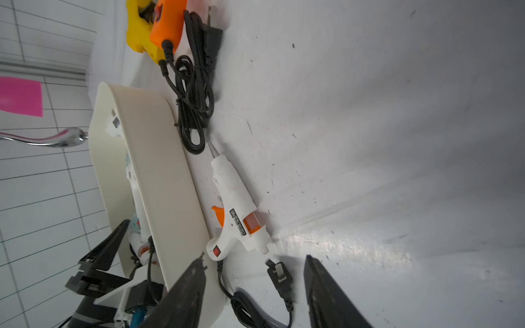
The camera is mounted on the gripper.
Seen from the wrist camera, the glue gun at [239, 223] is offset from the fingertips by 1.8 cm to the left.
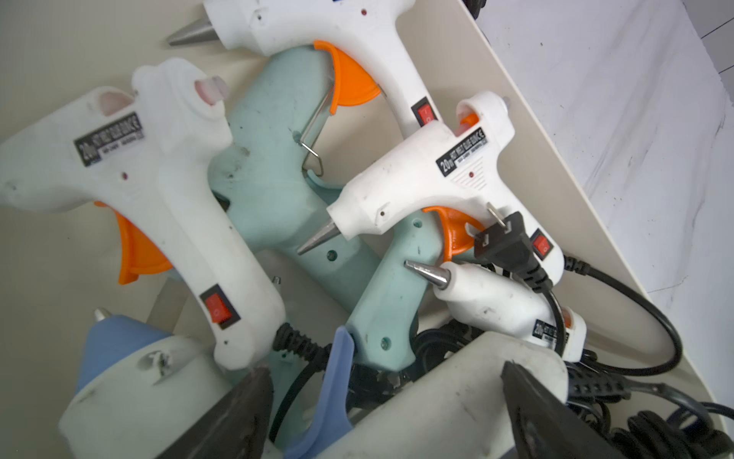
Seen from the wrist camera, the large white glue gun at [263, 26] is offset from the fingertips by 5.0 cm to the left.
